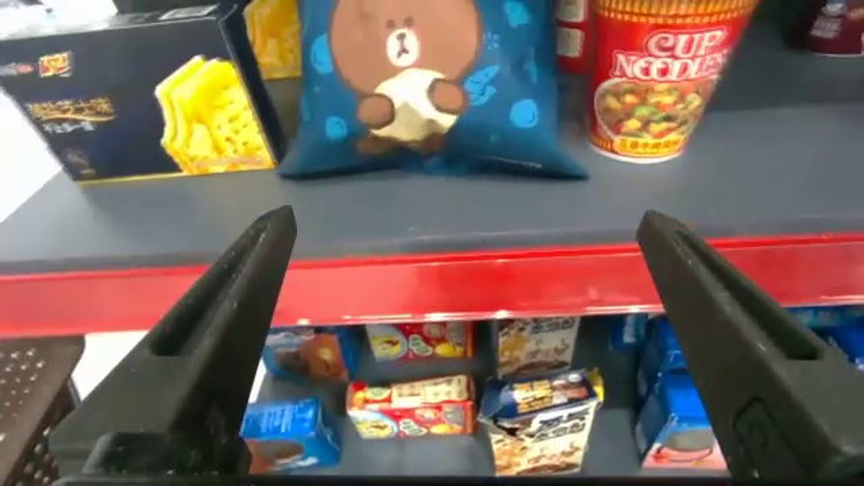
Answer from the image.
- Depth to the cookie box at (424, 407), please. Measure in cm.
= 48.2
